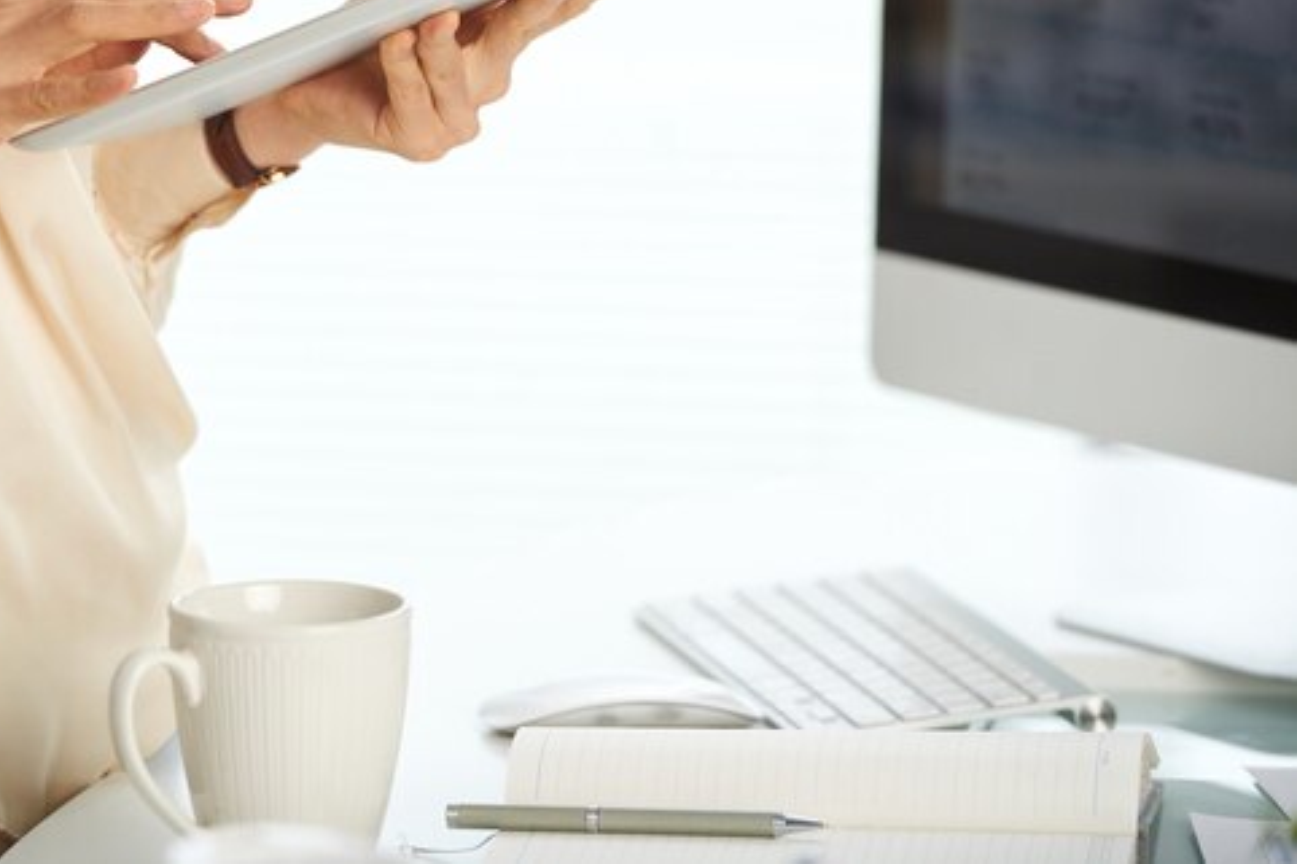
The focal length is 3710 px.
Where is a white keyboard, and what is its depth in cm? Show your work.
Pixel: (865, 652)
Edge pixels: (639, 620), (1107, 701)
Size in pixels = sqrt((1107 - 639)^2 + (701 - 620)^2) = 475 px
Physical size ≈ 19.4 cm
Depth = focal length * physical size / size in pixels = 3710 * 19.4 / 475 = 151.5 cm
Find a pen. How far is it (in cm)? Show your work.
Pixel: (625, 819)
Edge pixels: (445, 816), (822, 824)
Size in pixels = sqrt((822 - 445)^2 + (824 - 816)^2) = 377 px
Physical size ≈ 13.1 cm
Depth = focal length * physical size / size in pixels = 3710 * 13.1 / 377 = 128.9 cm
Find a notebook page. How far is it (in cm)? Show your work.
Pixel: (851, 776)
Edge pixels: (512, 765), (1142, 787)
Size in pixels = sqrt((1142 - 512)^2 + (787 - 765)^2) = 630 px
Physical size ≈ 22.2 cm
Depth = focal length * physical size / size in pixels = 3710 * 22.2 / 630 = 130.7 cm
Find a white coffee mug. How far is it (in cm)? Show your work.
Pixel: (278, 703)
Edge pixels: (117, 749), (407, 668)
Size in pixels = sqrt((407 - 117)^2 + (749 - 668)^2) = 301 px
Physical size ≈ 10.0 cm
Depth = focal length * physical size / size in pixels = 3710 * 10.0 / 301 = 123.3 cm
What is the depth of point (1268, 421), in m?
1.55
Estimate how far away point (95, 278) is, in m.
1.48
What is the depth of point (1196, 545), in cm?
175.9
